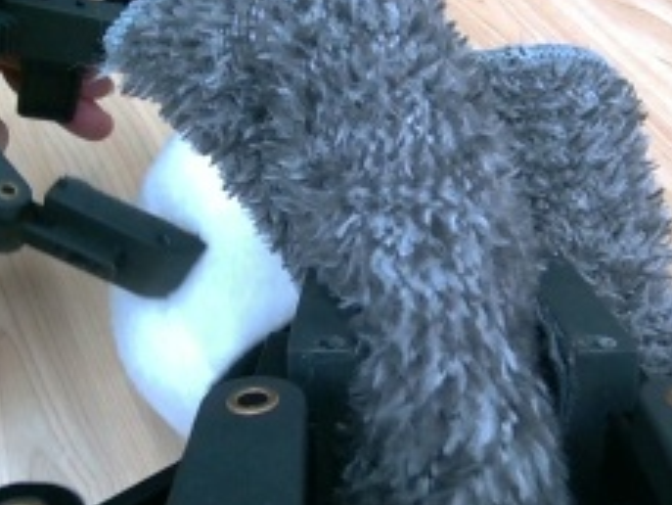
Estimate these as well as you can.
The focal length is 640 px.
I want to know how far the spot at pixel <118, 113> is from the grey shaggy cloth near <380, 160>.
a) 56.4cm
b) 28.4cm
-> b
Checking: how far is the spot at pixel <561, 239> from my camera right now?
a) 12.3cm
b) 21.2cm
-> a
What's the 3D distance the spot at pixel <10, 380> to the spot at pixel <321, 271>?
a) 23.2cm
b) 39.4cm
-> a
